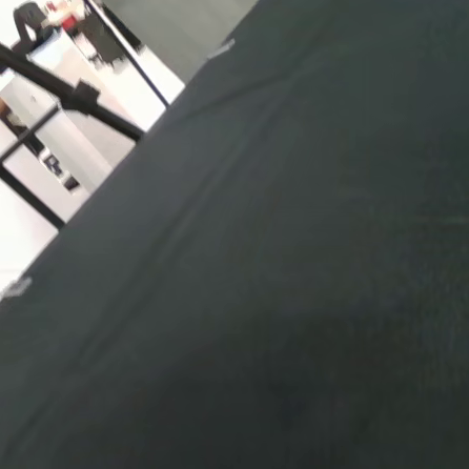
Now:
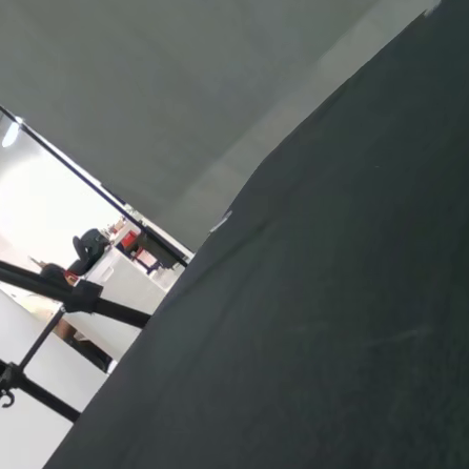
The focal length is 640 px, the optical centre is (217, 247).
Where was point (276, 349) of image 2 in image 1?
[315, 201]
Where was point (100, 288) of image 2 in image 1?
[97, 93]
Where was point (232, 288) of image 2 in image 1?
[252, 130]
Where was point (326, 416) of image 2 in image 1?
[376, 267]
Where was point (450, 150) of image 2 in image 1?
out of view
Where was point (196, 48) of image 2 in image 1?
out of view
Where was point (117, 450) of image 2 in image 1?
[138, 252]
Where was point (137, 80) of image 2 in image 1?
out of view
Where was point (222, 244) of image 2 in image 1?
[228, 77]
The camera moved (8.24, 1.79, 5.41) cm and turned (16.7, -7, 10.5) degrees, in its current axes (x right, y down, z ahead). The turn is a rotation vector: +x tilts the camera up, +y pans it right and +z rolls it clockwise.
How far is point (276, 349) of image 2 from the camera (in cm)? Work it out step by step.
In image 1: (315, 201)
Lens distortion: small
With the camera's turn undone = (315, 201) rotated by (-16.7, 7, -10.5) degrees = (407, 365)
Parallax in x = 407 - 276 = 131 px
Pixels from centre = 407 - 217 = 190 px
Depth = (focal length · move right - pixels from centre · move ahead) / parallax = (640 · 8.24 - 190 · 5.41) / 131 = (5273.6 - 1027.9) / 131 = 4245.7 / 131 = 32.4 cm
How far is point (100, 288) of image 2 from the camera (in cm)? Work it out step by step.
In image 1: (97, 93)
Lens distortion: small
With the camera's turn undone = (97, 93) rotated by (-16.7, 7, -10.5) degrees = (170, 299)
Parallax in x = 170 - 100 = 70 px
Pixels from centre = 170 - 217 = -47 px
Depth = (focal length · move right - pixels from centre · move ahead) / parallax = (640 · 8.24 - (-47) · 5.41) / 70 = (5273.6 - (-254.27)) / 70 = 5527.87 / 70 = 79.0 cm
